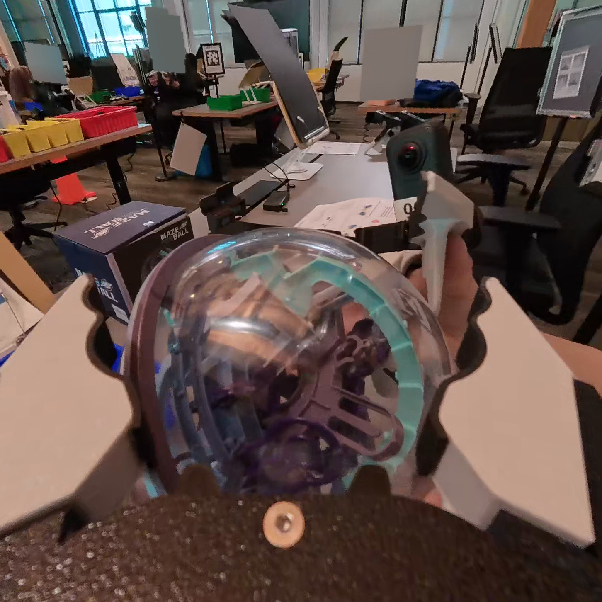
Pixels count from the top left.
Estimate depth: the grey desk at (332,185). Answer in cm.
~121.9 cm.

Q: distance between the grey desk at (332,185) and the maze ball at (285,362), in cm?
~119.2 cm.

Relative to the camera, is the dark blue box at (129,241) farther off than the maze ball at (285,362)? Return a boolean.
True

